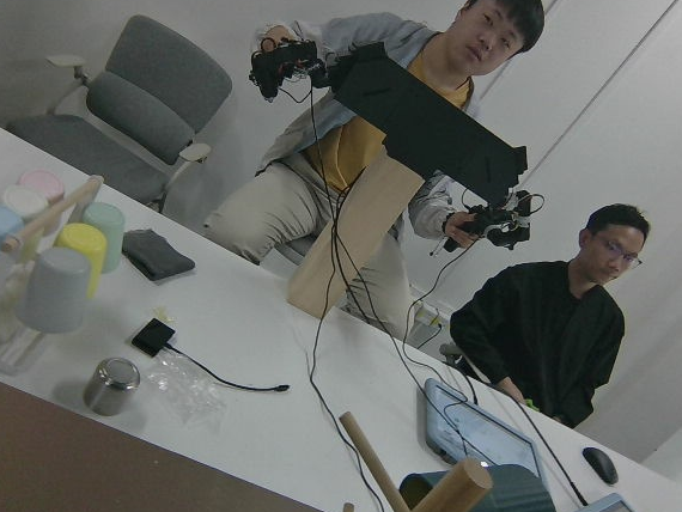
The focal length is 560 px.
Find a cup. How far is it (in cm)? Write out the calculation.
Position in the image: (102, 215)
Endpoints: (96, 203), (119, 259)
Size in pixels = √((119 - 96)² + (259 - 203)²) = 61 px
Physical size ≈ 8.7 cm
Distance from the camera = focal length × physical size / size in pixels = 560 × 8.7 / 61 = 79.9 cm
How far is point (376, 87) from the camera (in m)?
1.046
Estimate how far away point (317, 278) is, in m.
1.212
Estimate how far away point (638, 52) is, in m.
2.342
